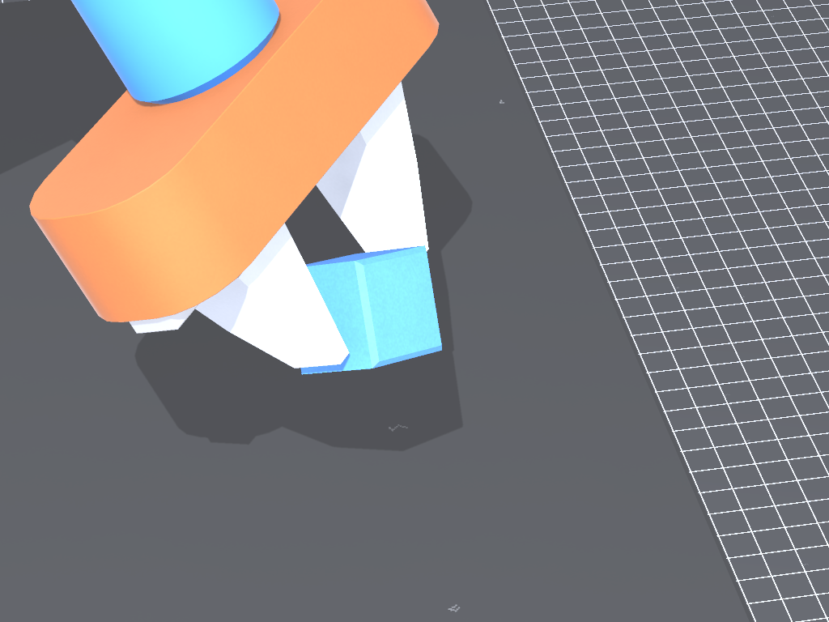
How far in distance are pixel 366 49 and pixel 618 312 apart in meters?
0.24

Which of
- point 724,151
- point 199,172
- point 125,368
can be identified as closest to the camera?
point 199,172

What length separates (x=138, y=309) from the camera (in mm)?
683

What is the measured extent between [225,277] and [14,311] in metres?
0.27

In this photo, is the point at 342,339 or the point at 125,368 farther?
the point at 125,368

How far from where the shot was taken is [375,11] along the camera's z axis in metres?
0.72

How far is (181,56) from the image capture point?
687mm

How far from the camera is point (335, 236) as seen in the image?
3.179 ft

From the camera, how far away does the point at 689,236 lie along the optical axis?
2.17m

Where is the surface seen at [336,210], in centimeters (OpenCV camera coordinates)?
(-2.0, -2.6, 75.5)

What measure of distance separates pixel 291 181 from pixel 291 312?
0.04 metres

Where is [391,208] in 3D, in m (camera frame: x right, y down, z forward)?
(-0.006, -0.026, 0.744)

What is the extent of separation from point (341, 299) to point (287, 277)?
2.7cm

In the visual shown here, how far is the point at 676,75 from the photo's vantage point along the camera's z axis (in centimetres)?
236.2

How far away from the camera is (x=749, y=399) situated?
6.595ft

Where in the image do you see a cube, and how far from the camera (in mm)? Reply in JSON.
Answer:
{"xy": [379, 306], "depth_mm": 729}

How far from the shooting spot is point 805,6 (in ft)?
8.05
